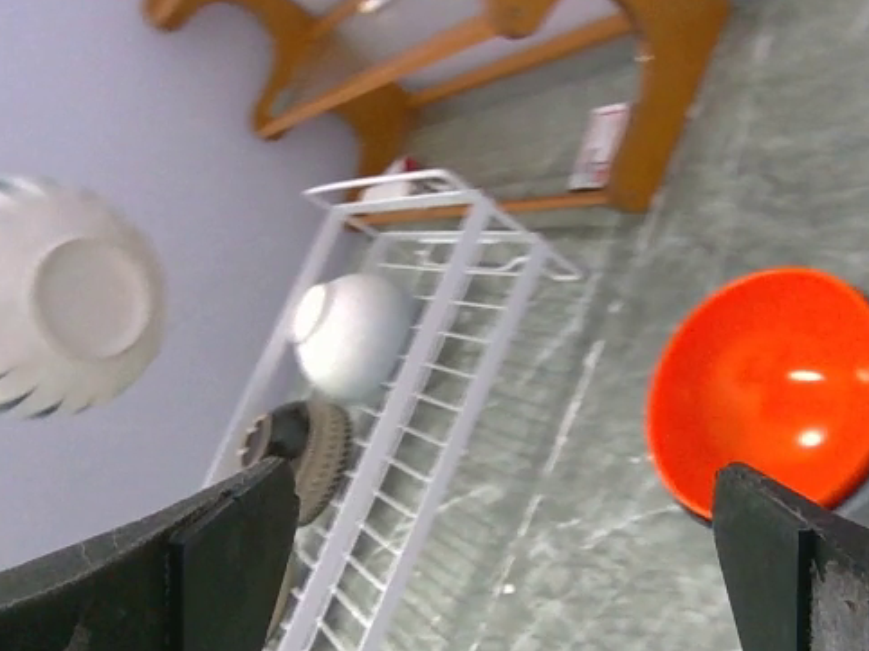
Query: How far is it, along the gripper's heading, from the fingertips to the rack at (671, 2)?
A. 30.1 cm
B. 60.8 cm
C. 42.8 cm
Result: C
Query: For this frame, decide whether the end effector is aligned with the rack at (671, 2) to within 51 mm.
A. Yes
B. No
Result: B
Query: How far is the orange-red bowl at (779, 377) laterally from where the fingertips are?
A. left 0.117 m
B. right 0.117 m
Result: B
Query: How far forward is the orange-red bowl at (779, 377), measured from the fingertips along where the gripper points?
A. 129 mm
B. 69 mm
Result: A
